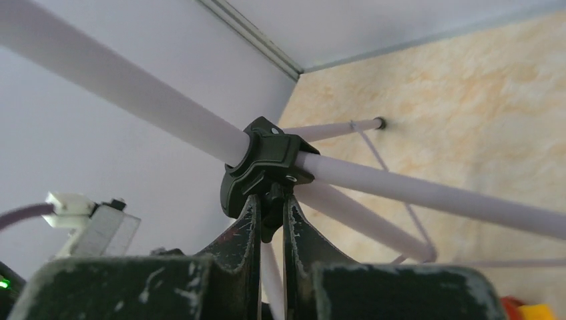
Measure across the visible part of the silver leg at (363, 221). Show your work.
Physical size ≈ 1.6 cm
Endpoints: (359, 231), (370, 210)
Size in the image = √((370 − 359)² + (231 − 210)²) = 24 px
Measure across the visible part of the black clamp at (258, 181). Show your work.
Physical size ≈ 5.3 cm
Endpoints: (234, 218), (292, 134)
Size in the image = √((292 − 234)² + (218 − 134)²) = 102 px
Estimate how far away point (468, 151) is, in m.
0.326
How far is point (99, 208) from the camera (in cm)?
15.8
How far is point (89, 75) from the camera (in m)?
0.104
